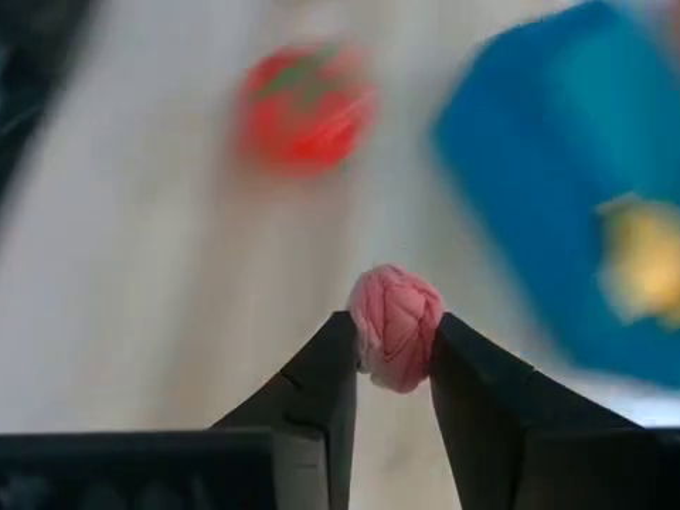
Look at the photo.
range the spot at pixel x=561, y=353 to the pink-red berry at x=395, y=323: 0.186 m.
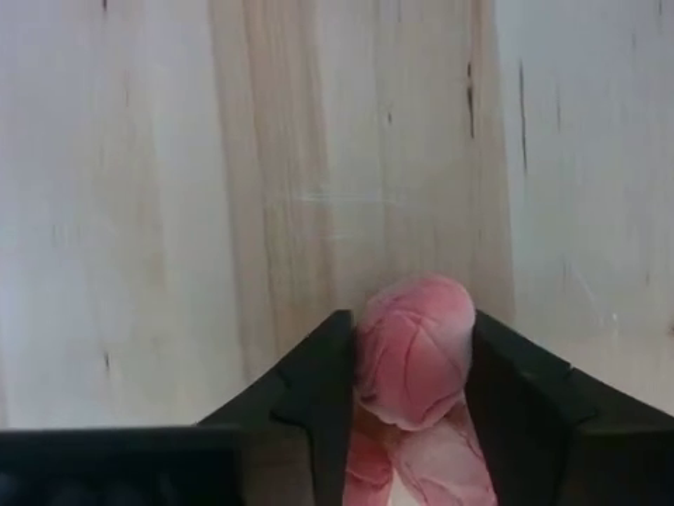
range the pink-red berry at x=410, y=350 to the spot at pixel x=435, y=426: 0.021 m.
